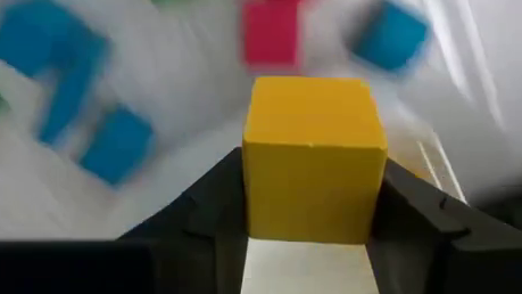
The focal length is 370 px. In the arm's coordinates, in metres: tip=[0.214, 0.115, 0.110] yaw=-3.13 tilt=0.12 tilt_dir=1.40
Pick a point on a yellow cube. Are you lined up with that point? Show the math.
Yellow cube: at (312, 157)
Where the gripper would land: (304, 162)
Error right in the image ≈ -0.002 m
Error up in the image ≈ 0.021 m
Image right, in the arm's axes = (cos(yaw), sin(yaw)) = (cos(-3.13), sin(-3.13)) = (-1.000, -0.012)
Image up, in the arm's axes = (-sin(yaw), cos(yaw)) = (0.012, -1.000)
Move = error right * image right + error up * image up = -0.002 * (-1.000, -0.012) + 0.021 * (0.012, -1.000) = (0.002, -0.021) m
Target = tip + move = (0.214, 0.115) + (0.002, -0.021) = (0.216, 0.094) m
Distance to move = sqrt(0.002^2 + (-0.021)^2) = 0.021 m
Lined up (within 0.02 m)? 0.021 >= 0.02, so no
